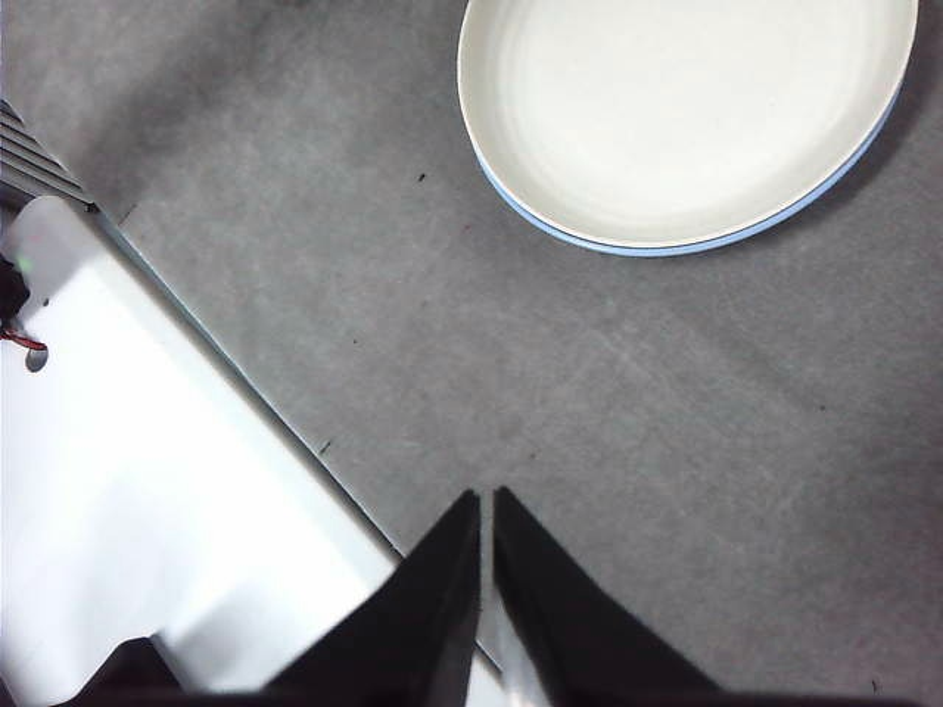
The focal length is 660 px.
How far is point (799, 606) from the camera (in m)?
0.269
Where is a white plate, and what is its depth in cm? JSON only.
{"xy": [685, 111], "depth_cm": 32.1}
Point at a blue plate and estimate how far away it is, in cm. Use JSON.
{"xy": [693, 246], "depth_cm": 29.4}
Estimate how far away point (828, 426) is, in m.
0.278
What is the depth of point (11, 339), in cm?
43.6
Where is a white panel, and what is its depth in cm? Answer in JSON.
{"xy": [164, 488], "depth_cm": 37.8}
